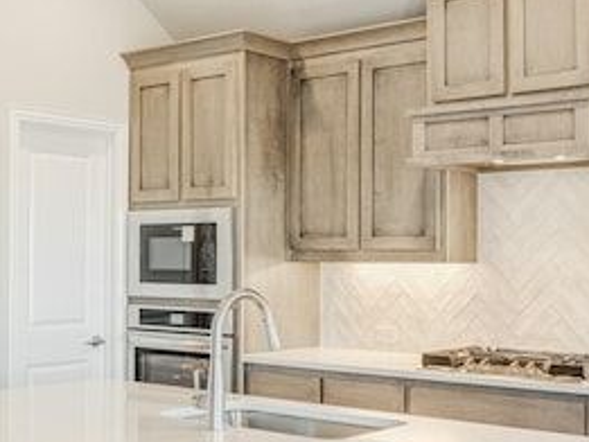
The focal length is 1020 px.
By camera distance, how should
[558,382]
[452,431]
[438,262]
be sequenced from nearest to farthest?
[452,431] → [558,382] → [438,262]

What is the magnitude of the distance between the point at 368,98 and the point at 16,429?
2876mm

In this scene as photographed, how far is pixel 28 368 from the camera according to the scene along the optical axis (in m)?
5.13

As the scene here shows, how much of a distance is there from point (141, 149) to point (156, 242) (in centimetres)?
54

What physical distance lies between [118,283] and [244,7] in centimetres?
162

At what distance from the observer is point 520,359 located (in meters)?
4.36

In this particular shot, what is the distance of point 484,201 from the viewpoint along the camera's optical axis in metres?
4.94

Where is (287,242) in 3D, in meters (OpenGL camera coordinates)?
(-0.04, -0.12, -5.36)

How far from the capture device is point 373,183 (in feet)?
16.6

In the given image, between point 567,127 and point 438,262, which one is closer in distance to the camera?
point 567,127

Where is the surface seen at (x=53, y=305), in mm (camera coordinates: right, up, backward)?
(-1256, -442, -5277)

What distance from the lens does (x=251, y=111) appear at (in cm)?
517

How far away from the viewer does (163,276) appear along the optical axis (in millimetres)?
5380

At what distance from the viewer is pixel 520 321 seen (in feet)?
15.7

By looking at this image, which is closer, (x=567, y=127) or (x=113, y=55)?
(x=567, y=127)

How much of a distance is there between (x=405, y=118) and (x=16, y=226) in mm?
2002

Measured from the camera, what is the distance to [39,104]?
206 inches

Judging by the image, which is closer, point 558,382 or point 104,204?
point 558,382

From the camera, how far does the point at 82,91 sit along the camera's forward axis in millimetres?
5439

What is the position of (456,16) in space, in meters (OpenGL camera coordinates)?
(0.69, 0.86, -4.43)

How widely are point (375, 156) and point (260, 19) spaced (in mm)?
1063

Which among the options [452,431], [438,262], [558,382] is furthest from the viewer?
[438,262]

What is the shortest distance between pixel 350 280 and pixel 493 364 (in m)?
1.26
